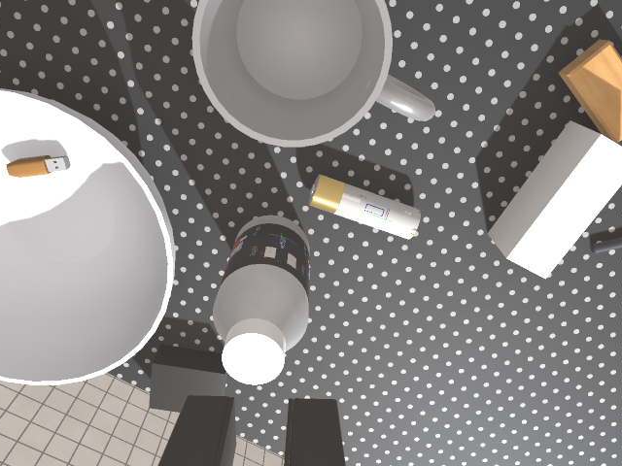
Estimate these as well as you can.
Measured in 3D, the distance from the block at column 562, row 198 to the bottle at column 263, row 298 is 18 centimetres.
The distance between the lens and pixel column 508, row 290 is 38 centimetres.
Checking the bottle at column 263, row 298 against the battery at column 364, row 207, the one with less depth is the bottle.
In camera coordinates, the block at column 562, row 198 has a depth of 31 centimetres.
